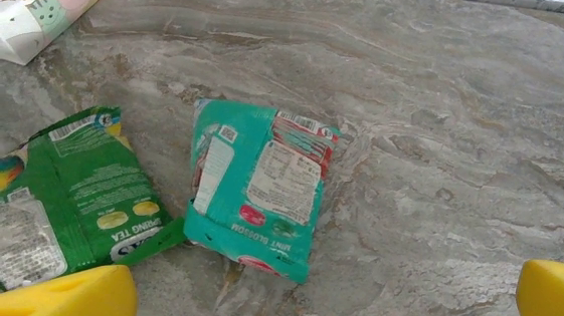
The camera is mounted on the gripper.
[request] Which direction, right or left, would a robot push the teal packet at (259, 158) to get it to the green packet at (81, 204)?
[reply] left
[request] Is the teal packet at (259, 158) less than 0.04 metres in width? (Y/N)
[reply] N
